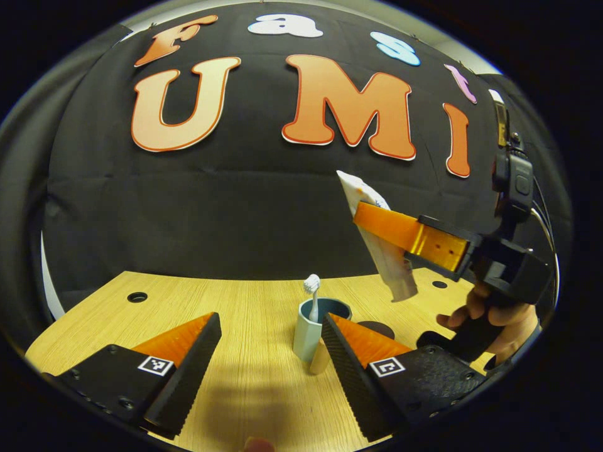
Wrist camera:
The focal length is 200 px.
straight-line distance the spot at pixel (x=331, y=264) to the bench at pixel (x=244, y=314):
290 mm
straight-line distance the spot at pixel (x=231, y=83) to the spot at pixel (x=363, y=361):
575 mm
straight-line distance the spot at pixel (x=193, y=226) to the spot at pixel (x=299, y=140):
350 mm
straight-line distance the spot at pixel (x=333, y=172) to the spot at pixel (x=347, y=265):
299 mm
